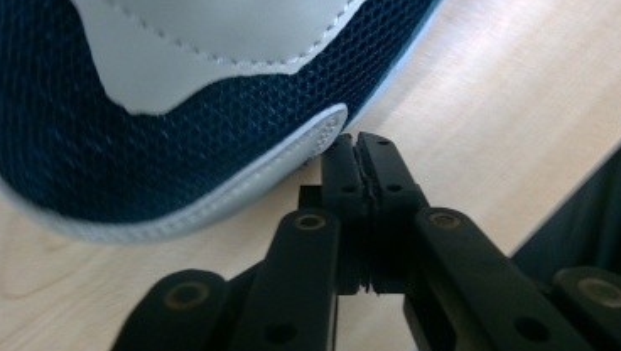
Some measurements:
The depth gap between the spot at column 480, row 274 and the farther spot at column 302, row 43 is 40 mm.
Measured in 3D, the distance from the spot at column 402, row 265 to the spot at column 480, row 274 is 27 mm.
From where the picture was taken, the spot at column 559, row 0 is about 118 mm away.
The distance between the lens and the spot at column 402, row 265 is 85 mm.
